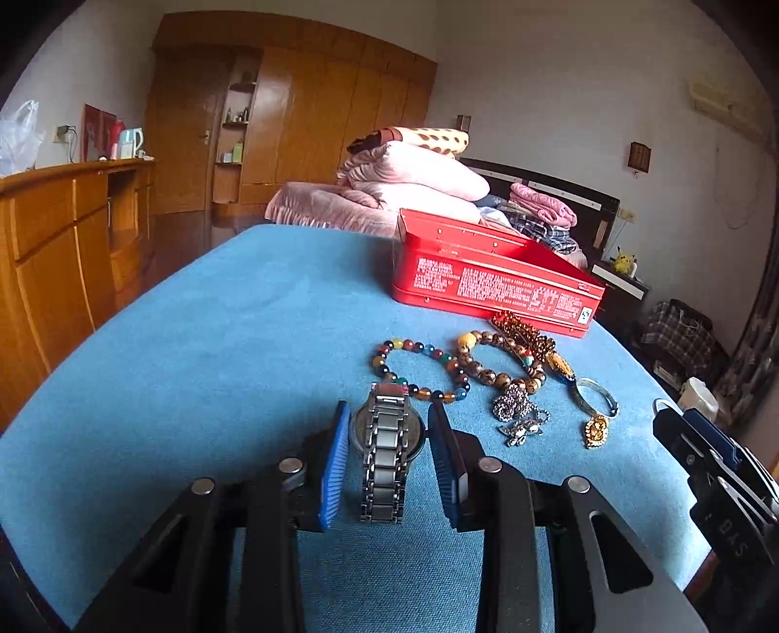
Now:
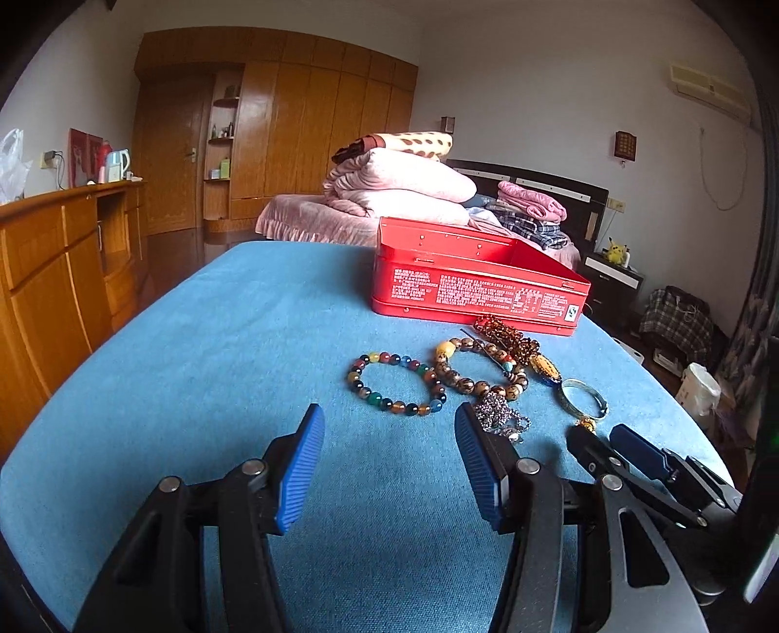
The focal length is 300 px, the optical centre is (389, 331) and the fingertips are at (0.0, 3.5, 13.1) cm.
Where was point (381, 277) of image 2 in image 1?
[404, 266]
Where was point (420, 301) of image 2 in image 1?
[441, 292]
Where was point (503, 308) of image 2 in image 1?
[520, 305]
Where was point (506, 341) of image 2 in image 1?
[524, 337]
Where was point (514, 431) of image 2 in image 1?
[535, 423]
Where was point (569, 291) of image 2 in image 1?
[584, 294]
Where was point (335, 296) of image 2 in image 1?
[354, 282]
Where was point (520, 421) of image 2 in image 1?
[539, 414]
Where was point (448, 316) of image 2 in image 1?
[467, 309]
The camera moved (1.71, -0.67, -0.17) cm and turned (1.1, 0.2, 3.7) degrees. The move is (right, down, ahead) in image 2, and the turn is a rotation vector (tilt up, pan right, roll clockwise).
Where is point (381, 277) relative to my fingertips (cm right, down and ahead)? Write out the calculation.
Match in image 1: (404, 266)
Lens distortion: small
With the camera's turn undone = (404, 266) rotated by (-1.1, -0.2, -3.7) degrees = (399, 271)
Parallax in x = 399 - 381 = 18 px
Pixels from centre = 399 - 389 = 10 px
Depth = (focal length * move right - pixels from centre * move ahead) / parallax = (300 * 1.71 - 10 * (-0.17)) / 18 = (513 - (-1.7)) / 18 = 514.7 / 18 = 28.6 cm
Right of the camera = (x - centre x) * depth / focal length = (381 - 389) * 28.6 / 300 = -0.8 cm
Down from the camera = (y - centre y) * depth / focal length = (277 - 331) * 28.6 / 300 = -5.1 cm
Offset = (right, down, depth) - fingertips = (-0.8, -5.1, 28.6) - (0.0, 3.5, 13.1) = (-0.8, -8.6, 15.5) cm
Between the fingers? no
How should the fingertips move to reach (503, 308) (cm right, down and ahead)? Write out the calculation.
Match in image 1: (520, 305)
Lens distortion: too large to triangulate
Depth: about 29.5 cm
Right of the camera: about 11.8 cm
Down from the camera: about -2.4 cm
Offset = (right, down, depth) - fingertips = (11.8, -2.4, 29.5) - (0.0, 3.5, 13.1) = (11.8, -5.9, 16.4) cm
Between the fingers? no
